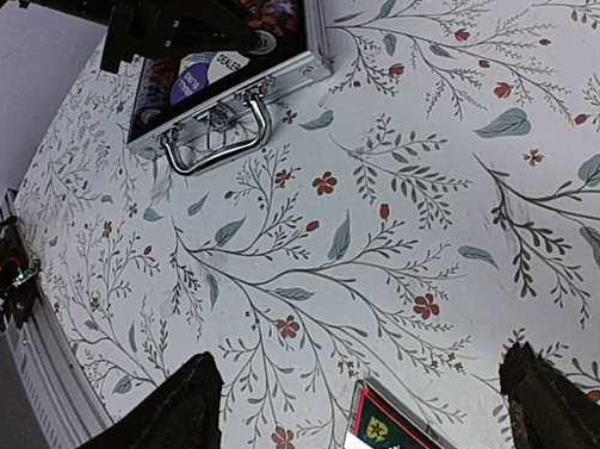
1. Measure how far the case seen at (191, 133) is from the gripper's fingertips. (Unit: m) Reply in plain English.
Distance from the fingertips to the case seen at (191, 133): 0.294 m.
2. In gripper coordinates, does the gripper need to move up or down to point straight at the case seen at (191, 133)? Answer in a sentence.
Move the gripper down.
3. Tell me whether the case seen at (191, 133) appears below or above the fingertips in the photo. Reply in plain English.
The case seen at (191, 133) appears above the fingertips in the photo.
